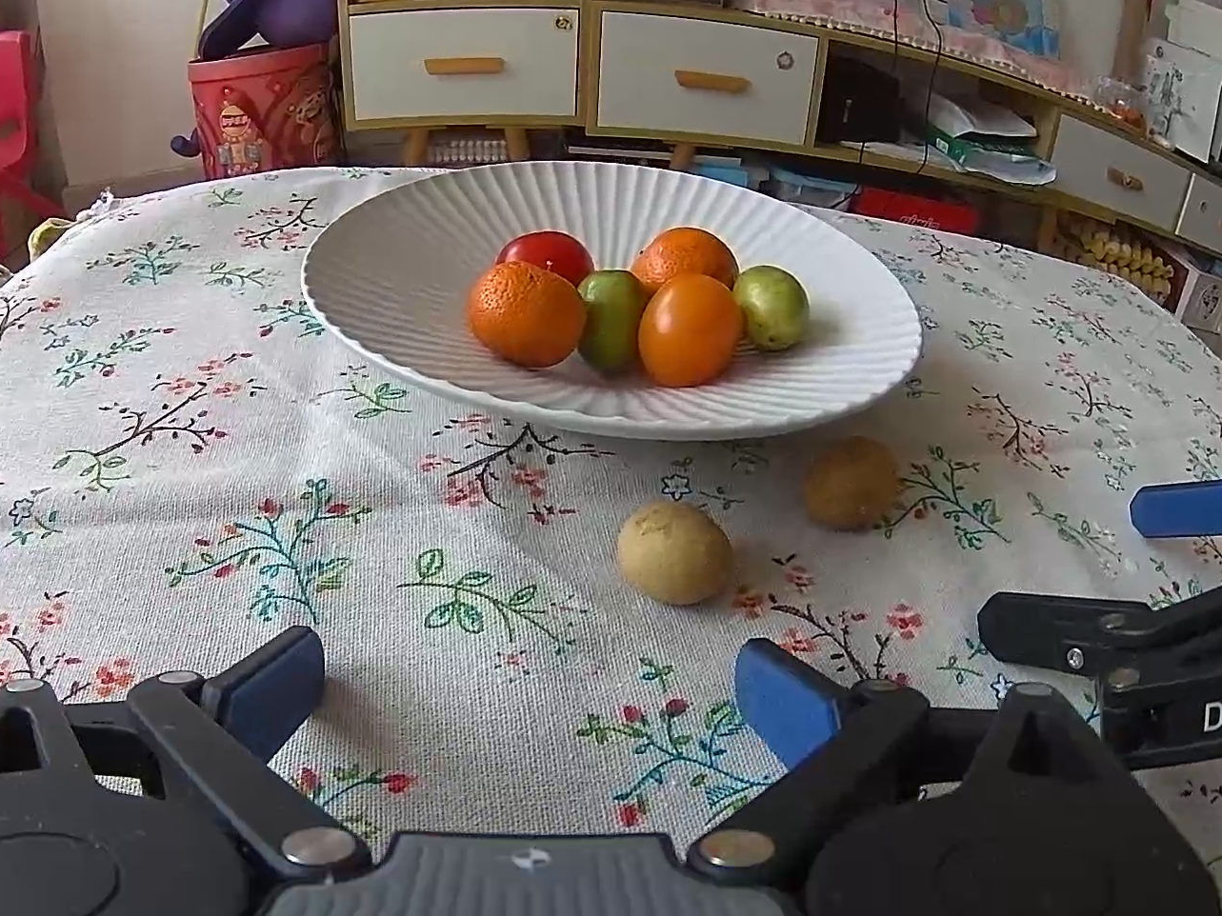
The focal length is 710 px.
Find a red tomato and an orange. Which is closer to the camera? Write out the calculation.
Red tomato: pixel (564, 248), depth ~ 24.5 cm
Orange: pixel (522, 308), depth ~ 20.4 cm
Compare the depths: 20.4 < 24.5
Answer: orange
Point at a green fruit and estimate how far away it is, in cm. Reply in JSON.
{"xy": [776, 308], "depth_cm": 21.3}
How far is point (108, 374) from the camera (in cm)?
23.7
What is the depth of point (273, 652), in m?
0.124
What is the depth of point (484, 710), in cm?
14.5
